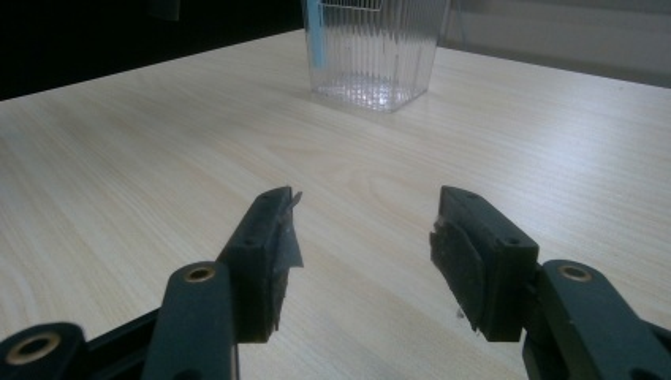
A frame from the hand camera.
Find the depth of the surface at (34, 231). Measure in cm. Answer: Estimated at 19.7 cm.
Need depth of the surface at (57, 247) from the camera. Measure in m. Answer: Maybe 0.187 m.
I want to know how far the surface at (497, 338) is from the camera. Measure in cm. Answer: 7.5 cm from the camera.
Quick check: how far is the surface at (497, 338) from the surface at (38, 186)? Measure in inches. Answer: Somewhere around 11.4 in.
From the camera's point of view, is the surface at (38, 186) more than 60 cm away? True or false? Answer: False.
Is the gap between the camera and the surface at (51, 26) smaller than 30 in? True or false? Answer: True.
